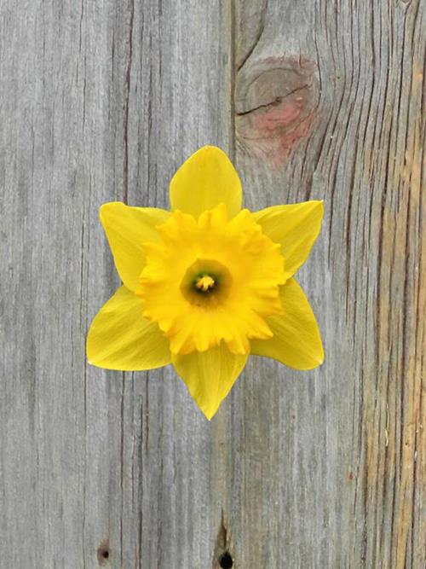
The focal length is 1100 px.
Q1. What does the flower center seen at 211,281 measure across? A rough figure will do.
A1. 2 inches.

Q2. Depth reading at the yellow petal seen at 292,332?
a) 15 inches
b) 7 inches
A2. a

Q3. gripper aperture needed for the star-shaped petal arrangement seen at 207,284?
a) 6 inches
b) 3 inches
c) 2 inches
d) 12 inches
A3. b

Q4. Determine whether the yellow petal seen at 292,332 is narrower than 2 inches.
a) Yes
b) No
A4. a

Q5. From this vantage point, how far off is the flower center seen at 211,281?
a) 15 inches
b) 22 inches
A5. a

